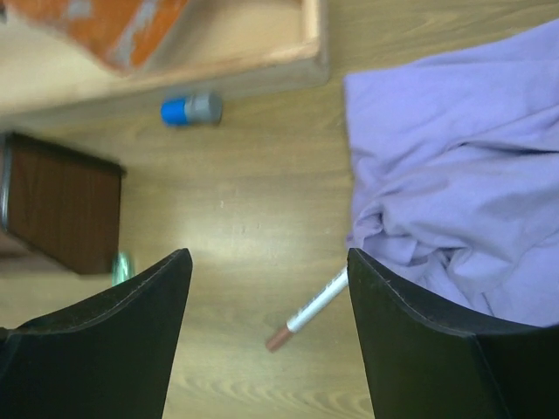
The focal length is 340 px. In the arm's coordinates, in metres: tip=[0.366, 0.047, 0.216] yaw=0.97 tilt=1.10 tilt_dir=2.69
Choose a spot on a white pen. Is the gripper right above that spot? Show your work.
White pen: pixel (336, 285)
Going straight down, the gripper lands at: (332, 270)
Error right in the picture ≈ 0.005 m
Error up in the picture ≈ -0.015 m
Picture right, in the arm's axes = (cos(yaw), sin(yaw)) = (cos(0.97), sin(0.97)) = (0.565, 0.825)
Picture up, in the arm's axes = (-sin(yaw), cos(yaw)) = (-0.825, 0.565)
Move = error right × picture right + error up × picture up = 0.005 × (0.565, 0.825) + (-0.015) × (-0.825, 0.565) = (0.015, -0.004) m
Goal = tip + move = (0.366, 0.047) + (0.015, -0.004) = (0.381, 0.043) m
Distance to move = √(0.015² + (-0.004)²) = 0.016 m
Lined up (within 0.02 m)? 0.016 < 0.02, so yes
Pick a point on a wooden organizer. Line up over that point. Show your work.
Wooden organizer: pixel (231, 45)
Going straight down, the gripper lands at: (332, 270)
Error right in the picture ≈ -0.106 m
Error up in the picture ≈ 0.262 m
Picture right, in the arm's axes = (cos(yaw), sin(yaw)) = (cos(0.97), sin(0.97)) = (0.565, 0.825)
Picture up, in the arm's axes = (-sin(yaw), cos(yaw)) = (-0.825, 0.565)
Move = error right × picture right + error up × picture up = -0.106 × (0.565, 0.825) + 0.262 × (-0.825, 0.565) = (-0.276, 0.061) m
Goal = tip + move = (0.366, 0.047) + (-0.276, 0.061) = (0.090, 0.108) m
Distance to move = √((-0.276)² + 0.061²) = 0.283 m
Lined up before the move (within 0.02 m)? 0.283 ≥ 0.02, so no
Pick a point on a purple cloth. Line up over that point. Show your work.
Purple cloth: pixel (452, 130)
Going straight down, the gripper lands at: (332, 270)
Error right in the picture ≈ 0.117 m
Error up in the picture ≈ 0.121 m
Picture right, in the arm's axes = (cos(yaw), sin(yaw)) = (cos(0.97), sin(0.97)) = (0.565, 0.825)
Picture up, in the arm's axes = (-sin(yaw), cos(yaw)) = (-0.825, 0.565)
Move = error right × picture right + error up × picture up = 0.117 × (0.565, 0.825) + 0.121 × (-0.825, 0.565) = (-0.034, 0.165) m
Goal = tip + move = (0.366, 0.047) + (-0.034, 0.165) = (0.332, 0.212) m
Distance to move = √((-0.034)² + 0.165²) = 0.168 m
Lined up before the move (within 0.02 m)? 0.168 ≥ 0.02, so no
